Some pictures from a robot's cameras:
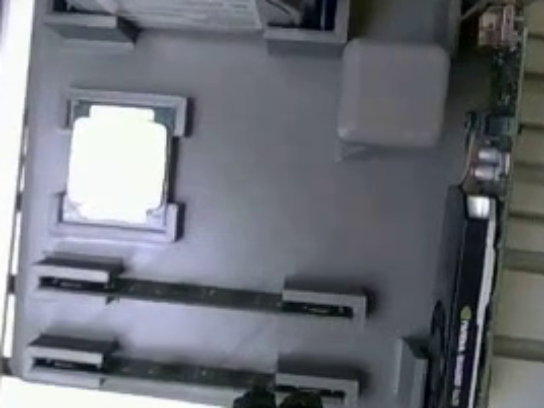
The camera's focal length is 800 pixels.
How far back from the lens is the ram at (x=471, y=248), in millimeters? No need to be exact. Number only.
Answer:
284
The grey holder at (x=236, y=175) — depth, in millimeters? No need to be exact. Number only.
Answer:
358
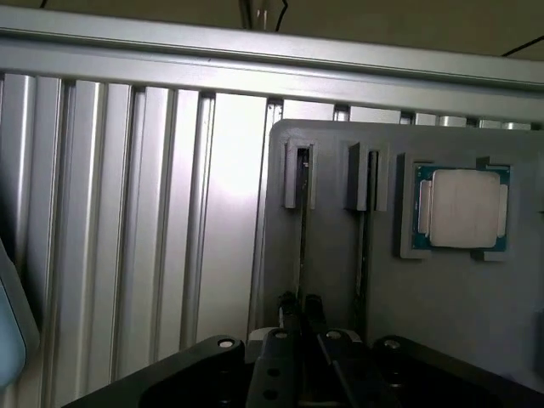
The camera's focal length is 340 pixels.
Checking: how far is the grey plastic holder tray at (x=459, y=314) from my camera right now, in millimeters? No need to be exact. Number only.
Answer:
190
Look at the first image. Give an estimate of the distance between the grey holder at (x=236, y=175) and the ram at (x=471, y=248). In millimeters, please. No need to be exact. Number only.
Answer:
117
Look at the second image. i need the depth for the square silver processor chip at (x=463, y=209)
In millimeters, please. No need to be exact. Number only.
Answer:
177
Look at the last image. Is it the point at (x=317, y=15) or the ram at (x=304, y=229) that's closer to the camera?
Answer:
ram at (x=304, y=229)
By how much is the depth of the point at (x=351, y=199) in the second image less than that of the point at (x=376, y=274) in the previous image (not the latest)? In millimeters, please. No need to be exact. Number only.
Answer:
175
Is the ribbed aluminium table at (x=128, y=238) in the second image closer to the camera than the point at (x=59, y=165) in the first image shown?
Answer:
yep
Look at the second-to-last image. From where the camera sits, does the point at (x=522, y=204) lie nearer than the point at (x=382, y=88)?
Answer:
nope
